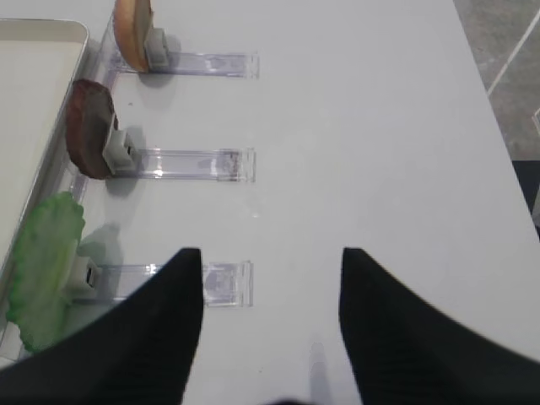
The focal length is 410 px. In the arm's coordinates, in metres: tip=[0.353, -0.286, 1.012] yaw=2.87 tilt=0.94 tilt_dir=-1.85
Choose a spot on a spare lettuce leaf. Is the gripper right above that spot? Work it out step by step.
Spare lettuce leaf: pixel (44, 265)
Spot straight below the gripper: (264, 381)
Offset right in the image ~ -0.152 m
Offset up in the image ~ 0.062 m
Image right, in the arm's axes = (cos(yaw), sin(yaw)) = (cos(2.87), sin(2.87)) = (-0.963, 0.268)
Image up, in the arm's axes = (-sin(yaw), cos(yaw)) = (-0.268, -0.963)
Move = offset right * image right + offset up * image up = -0.152 * (-0.963, 0.268) + 0.062 * (-0.268, -0.963) = (0.130, -0.100) m
Goal = tip + move = (0.353, -0.286) + (0.130, -0.100) = (0.483, -0.386) m
Distance to move = sqrt(0.130**2 + (-0.100)**2) = 0.164 m
Lined up (within 0.02 m)? 0.164 >= 0.02, so no
